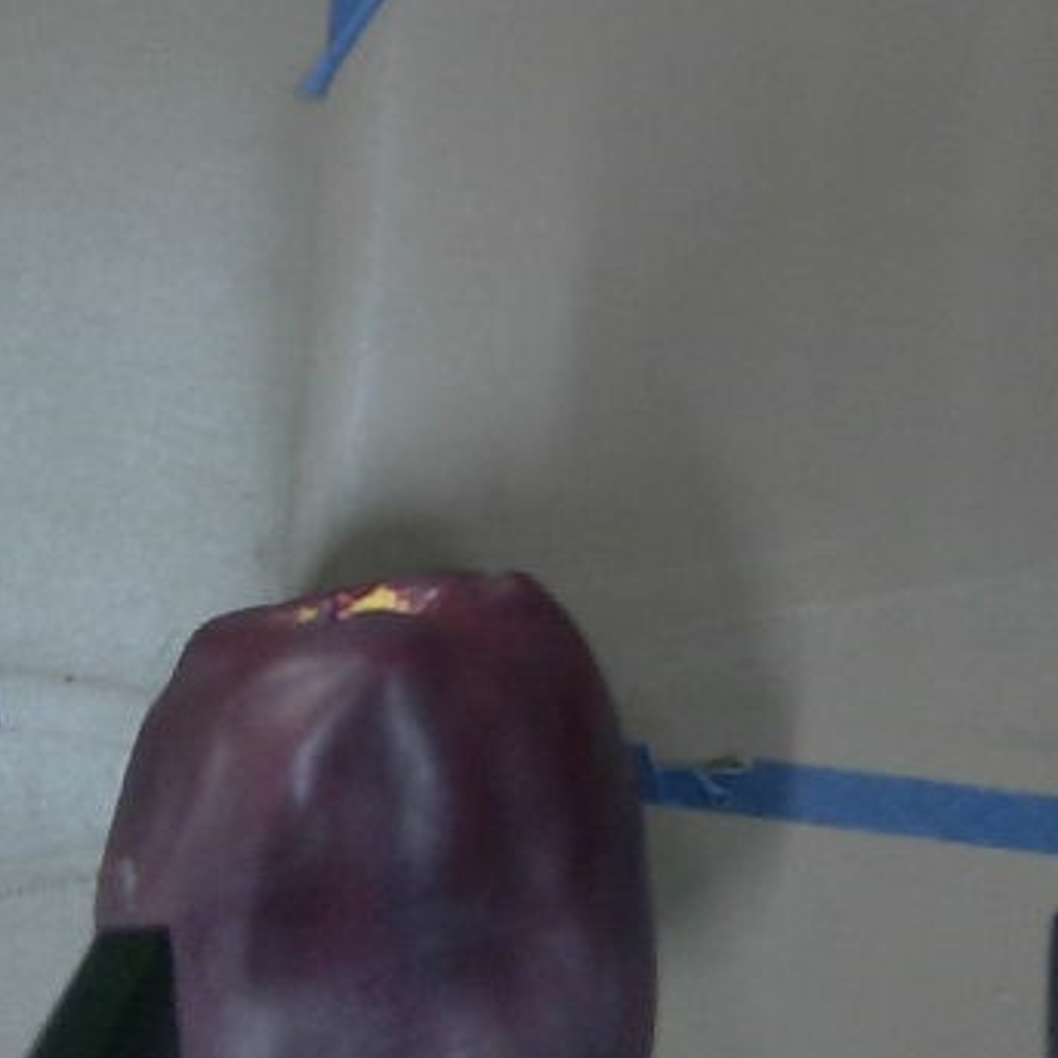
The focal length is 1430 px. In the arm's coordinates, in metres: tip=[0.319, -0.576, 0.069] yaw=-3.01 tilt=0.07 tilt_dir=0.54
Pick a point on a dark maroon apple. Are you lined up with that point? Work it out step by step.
Dark maroon apple: pixel (377, 822)
Going straight down, the gripper lands at: (601, 824)
Gap right in the picture ≈ -0.029 m
Gap up in the picture ≈ 0.005 m
Picture right, in the arm's axes = (cos(yaw), sin(yaw)) = (cos(-3.01), sin(-3.01)) = (-0.991, -0.131)
Picture up, in the arm's axes = (-sin(yaw), cos(yaw)) = (0.131, -0.991)
Move = gap right × picture right + gap up × picture up = -0.029 × (-0.991, -0.131) + 0.005 × (0.131, -0.991) = (0.029, -0.001) m
Target = tip + move = (0.319, -0.576) + (0.029, -0.001) = (0.348, -0.577) m
Distance to move = √(0.029² + (-0.001)²) = 0.029 m
Lined up (within 0.02 m)? 0.029 ≥ 0.02, so no
